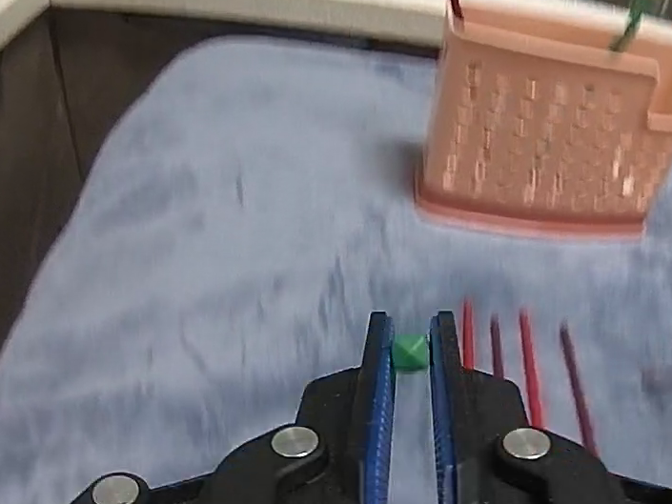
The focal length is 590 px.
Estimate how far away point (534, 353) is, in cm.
33.2
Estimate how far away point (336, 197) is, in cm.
41.8
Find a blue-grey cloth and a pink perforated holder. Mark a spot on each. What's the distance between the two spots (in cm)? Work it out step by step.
Blue-grey cloth: at (221, 264), depth ≈ 35.2 cm
Pink perforated holder: at (555, 135), depth ≈ 37.7 cm
Difference in the image plane ≈ 22.8 cm
Depth difference = 37.7 − 35.2 = 2.5 cm
Distance = √(difference in the image plane² + depth difference²) = √(22.8² + 2.5²) = 22.9 cm
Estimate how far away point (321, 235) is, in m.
0.39
